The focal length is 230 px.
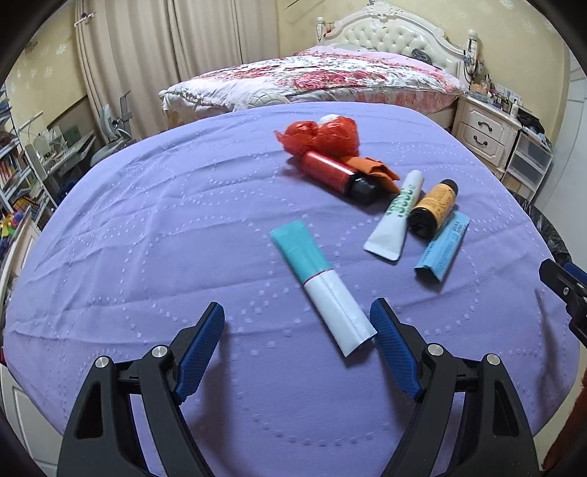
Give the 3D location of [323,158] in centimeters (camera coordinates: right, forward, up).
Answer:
(2.3, 17.9, 7.4)

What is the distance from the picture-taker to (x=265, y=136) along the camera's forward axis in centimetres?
27.1

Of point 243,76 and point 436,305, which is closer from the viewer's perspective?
point 436,305

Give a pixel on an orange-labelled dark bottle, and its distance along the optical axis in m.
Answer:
[435, 209], 0.132 m

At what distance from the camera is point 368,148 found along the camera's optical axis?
23.2 centimetres

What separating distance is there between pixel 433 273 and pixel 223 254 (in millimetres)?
143

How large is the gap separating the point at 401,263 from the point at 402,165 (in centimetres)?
12.9

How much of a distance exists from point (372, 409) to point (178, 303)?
129 millimetres

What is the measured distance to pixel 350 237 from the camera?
0.152 metres

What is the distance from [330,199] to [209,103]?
679 mm

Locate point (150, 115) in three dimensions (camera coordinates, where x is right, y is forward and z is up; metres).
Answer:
(-1.699, 1.865, 1.528)

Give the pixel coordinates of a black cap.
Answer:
(364, 189)

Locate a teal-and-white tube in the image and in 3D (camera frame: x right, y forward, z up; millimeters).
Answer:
(323, 290), at (14, 117, -23)

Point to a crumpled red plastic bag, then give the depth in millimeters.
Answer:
(323, 136), 179 millimeters

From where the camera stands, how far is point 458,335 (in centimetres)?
10.0

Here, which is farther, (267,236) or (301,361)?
(267,236)

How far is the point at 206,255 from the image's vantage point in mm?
151

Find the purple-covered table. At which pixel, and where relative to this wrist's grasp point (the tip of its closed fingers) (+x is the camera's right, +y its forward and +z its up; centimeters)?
(147, 239), offset (-13.1, 3.6, 4.2)

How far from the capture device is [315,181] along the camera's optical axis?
7.61 inches

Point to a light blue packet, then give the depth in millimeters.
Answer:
(444, 246), 127 millimeters

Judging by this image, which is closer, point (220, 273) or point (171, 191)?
point (220, 273)

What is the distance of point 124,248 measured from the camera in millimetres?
163

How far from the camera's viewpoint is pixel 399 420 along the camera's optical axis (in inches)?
3.06
